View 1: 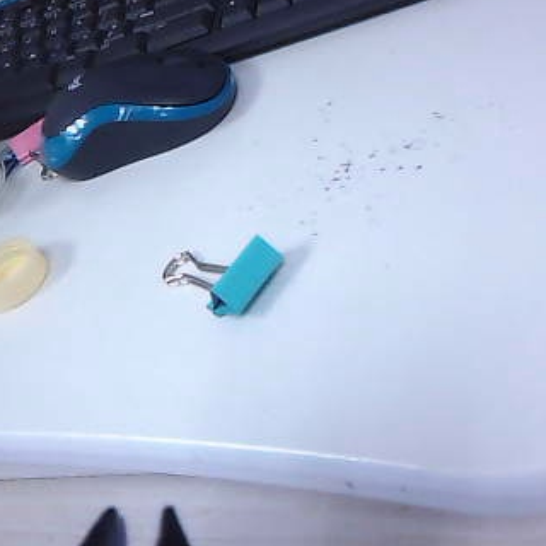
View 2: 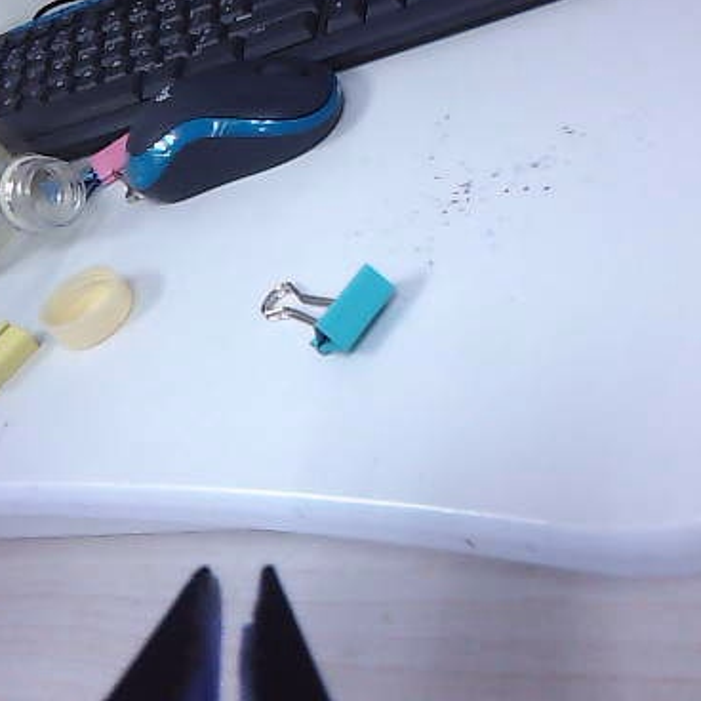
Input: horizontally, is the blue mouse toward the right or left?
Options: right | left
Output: left
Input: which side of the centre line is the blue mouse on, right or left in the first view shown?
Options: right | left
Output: left
